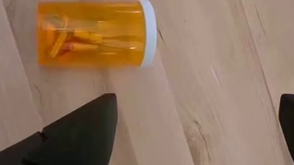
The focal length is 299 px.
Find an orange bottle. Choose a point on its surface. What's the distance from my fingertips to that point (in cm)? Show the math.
Where the fingertips would meet: pixel (202, 104), depth ≈ 10.9 cm
Orange bottle: pixel (95, 32), depth ≈ 18.3 cm
Forward = object depth - fingertip depth = 18.3 - 10.9 = 7.4 cm
Right of the fingertips ≈ -5.8 cm
Down from the fingertips ≈ -3.1 cm
Straight-line distance = sqrt(forward^2 + right^2 + down^2) = sqrt(7.4^2 + (-5.8)^2 + (-3.1)^2) = 9.9 cm
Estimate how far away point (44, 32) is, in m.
0.18
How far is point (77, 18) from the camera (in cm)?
18.2
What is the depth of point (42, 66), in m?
0.19
